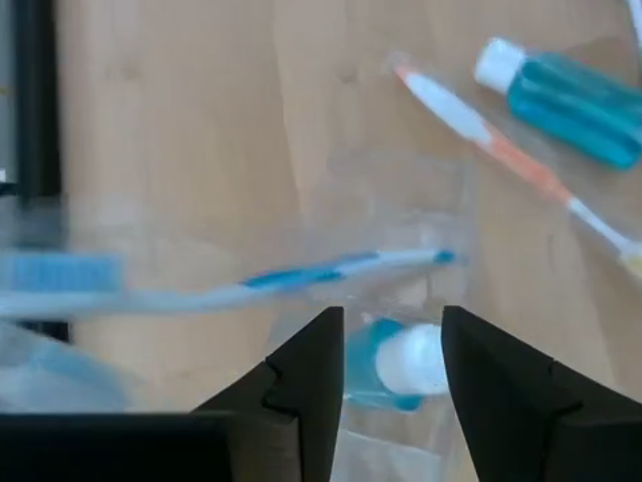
Estimate depth: the orange-handled toothbrush at pixel x=535, y=181. [centimetres] No need to be exact. Leave out the unit.
21
Estimate depth: the surface at x=292, y=30. [centimetres] No need to be exact. Leave out the unit.
27
Estimate depth: the surface at x=534, y=328. [centimetres] No need to be exact. Leave out the unit.
20
Estimate depth: the surface at x=169, y=99. [centimetres] No need to be exact. Leave out the unit.
28
Estimate depth: the surface at x=195, y=126. [centimetres] No need to be exact. Leave out the unit.
27
Estimate depth: the surface at x=389, y=182. [centimetres] No need to be exact. Leave out the unit.
24
Tell me how far into the scene the surface at x=109, y=99 sits, measured from the camera. [centimetres] No need to be exact. Leave out the unit.
30
